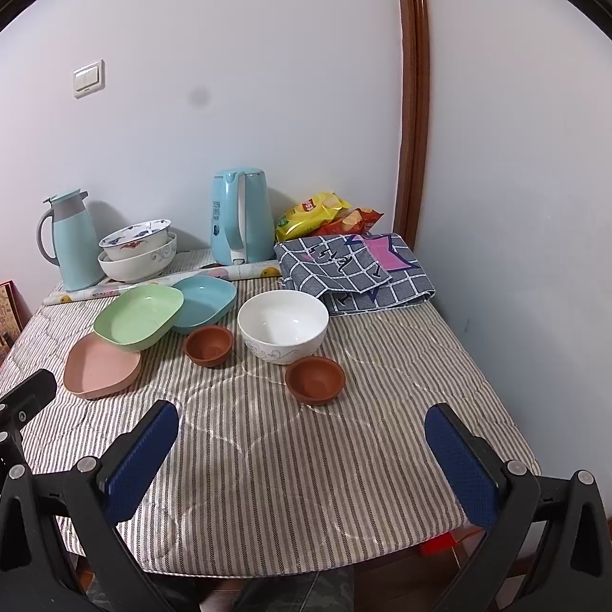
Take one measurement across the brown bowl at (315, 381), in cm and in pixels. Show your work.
Actual span: about 6.9 cm
Edges: (292, 393), (339, 365)
Span in pixels = sqrt((339 - 292)^2 + (393 - 365)^2) = 55 px
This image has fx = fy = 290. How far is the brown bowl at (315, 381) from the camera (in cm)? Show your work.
Depth = focal length * actual span / span in pixels = 290 * 6.9 / 55 = 36.4 cm
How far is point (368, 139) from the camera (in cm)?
62.0
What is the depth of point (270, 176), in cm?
64.4
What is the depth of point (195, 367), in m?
0.392
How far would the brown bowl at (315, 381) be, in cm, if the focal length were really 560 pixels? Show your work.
Depth = focal length * actual span / span in pixels = 560 * 6.9 / 55 = 70.3 cm
